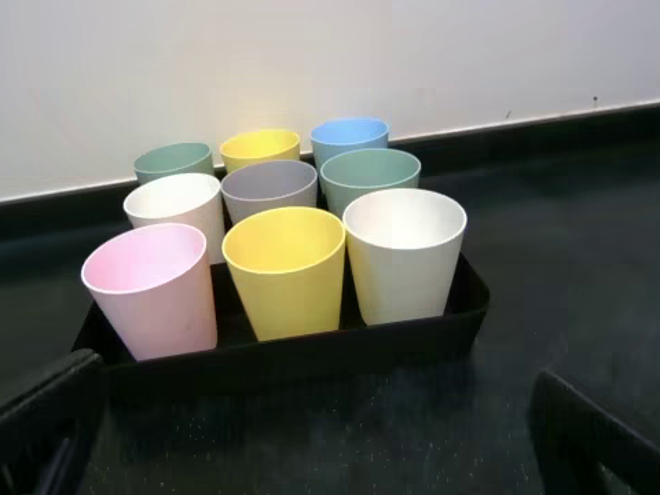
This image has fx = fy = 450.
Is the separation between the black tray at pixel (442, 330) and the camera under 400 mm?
Yep

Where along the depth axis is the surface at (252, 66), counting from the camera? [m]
0.427 m

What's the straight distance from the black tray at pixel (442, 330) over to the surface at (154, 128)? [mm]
340 mm

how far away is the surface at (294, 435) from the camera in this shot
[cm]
25.0 cm

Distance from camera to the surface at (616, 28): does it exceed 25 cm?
Yep

